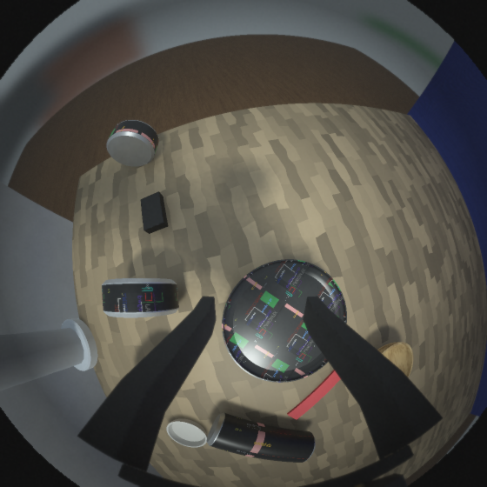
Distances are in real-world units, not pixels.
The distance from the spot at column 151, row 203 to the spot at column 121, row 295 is 13.8cm.
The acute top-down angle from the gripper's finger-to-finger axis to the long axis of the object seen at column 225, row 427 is 22°.
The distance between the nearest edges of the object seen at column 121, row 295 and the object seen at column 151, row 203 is 6.9cm.
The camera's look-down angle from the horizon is 76°.
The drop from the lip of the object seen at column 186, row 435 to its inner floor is 1.0cm.
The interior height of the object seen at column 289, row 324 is 1.0cm.
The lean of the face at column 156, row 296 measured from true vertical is 36°.
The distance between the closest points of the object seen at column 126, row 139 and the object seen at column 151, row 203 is 7.0cm.
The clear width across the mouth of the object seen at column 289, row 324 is 14.7cm.
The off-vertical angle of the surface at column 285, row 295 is 90°.
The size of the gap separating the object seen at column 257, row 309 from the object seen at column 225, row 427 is 6.6cm.
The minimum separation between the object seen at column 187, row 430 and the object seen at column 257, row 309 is 12.1cm.
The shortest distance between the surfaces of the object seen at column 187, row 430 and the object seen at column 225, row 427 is 1.2cm.
